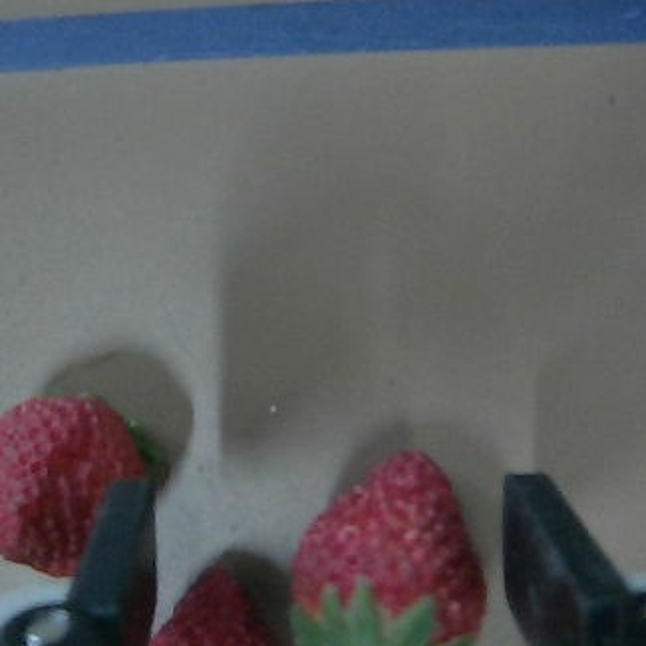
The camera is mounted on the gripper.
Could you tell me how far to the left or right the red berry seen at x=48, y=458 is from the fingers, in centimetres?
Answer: 4.8 to the left
